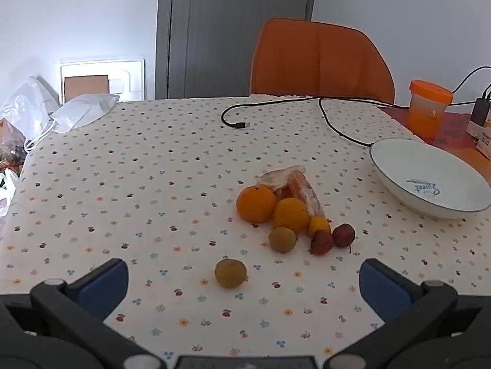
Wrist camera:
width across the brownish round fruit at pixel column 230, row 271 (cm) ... 3
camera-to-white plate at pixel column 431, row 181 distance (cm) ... 50
